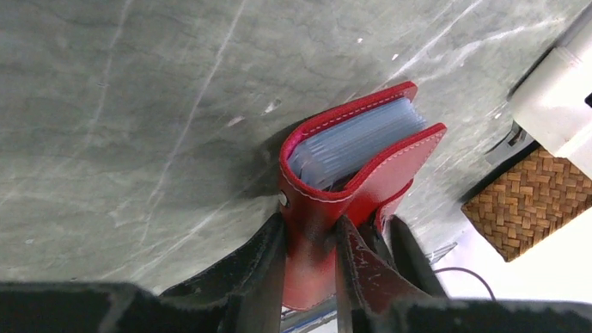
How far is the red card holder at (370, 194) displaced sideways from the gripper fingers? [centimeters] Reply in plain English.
Something like 2.2 cm right.
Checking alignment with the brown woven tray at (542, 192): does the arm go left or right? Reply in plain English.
Right, as far as I can tell.
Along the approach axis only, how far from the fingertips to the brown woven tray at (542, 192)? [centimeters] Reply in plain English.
It's 15.7 cm.
